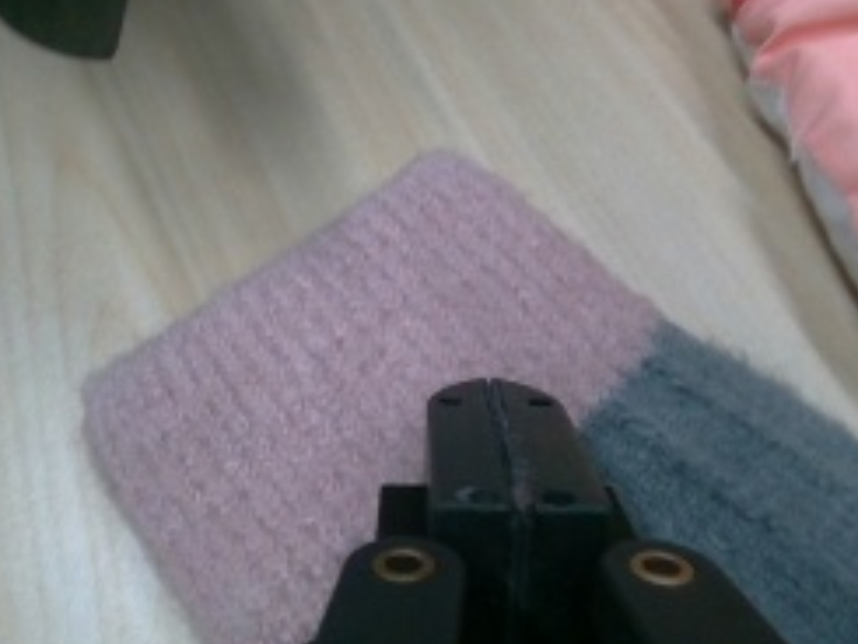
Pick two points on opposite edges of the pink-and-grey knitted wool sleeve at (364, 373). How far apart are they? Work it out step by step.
True span ≈ 9.1 cm
Edge pixels: (147, 548), (551, 224)
Span in the image = √((551 - 147)² + (548 - 224)²) = 518 px
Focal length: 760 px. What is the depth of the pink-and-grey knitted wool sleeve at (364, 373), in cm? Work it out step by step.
Distance from the camera = focal length × true span / span in the image = 760 × 9.1 / 518 = 13.4 cm
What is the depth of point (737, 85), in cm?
15.2
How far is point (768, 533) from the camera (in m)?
0.093
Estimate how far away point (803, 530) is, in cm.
9.3
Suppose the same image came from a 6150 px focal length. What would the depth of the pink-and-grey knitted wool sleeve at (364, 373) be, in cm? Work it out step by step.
Distance from the camera = focal length × true span / span in the image = 6150 × 9.1 / 518 = 108.0 cm
